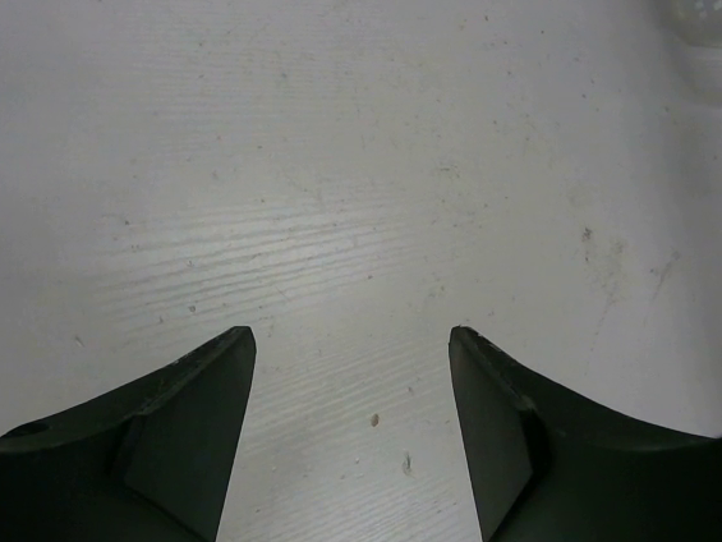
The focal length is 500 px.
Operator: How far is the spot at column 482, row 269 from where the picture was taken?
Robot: About 28.6 cm.
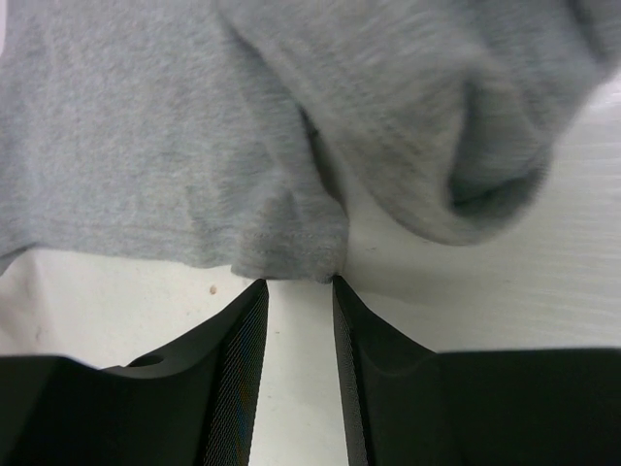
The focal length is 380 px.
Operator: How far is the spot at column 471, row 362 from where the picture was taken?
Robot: About 3.3 cm.
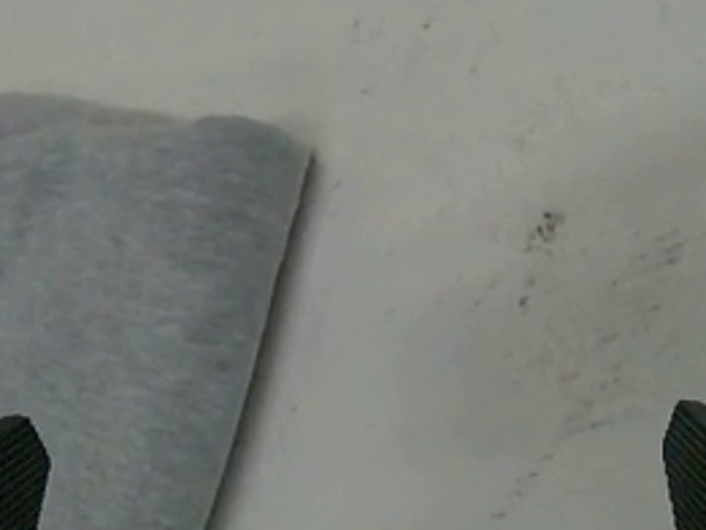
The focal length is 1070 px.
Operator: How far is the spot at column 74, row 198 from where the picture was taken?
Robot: About 33.2 cm.
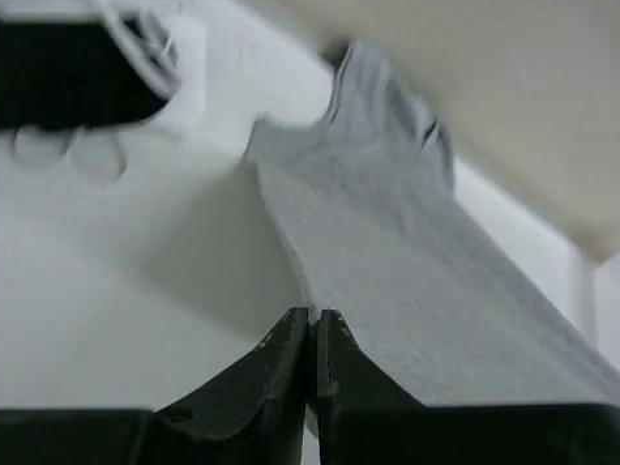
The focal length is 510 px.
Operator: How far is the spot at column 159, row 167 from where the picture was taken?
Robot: About 44.2 cm.
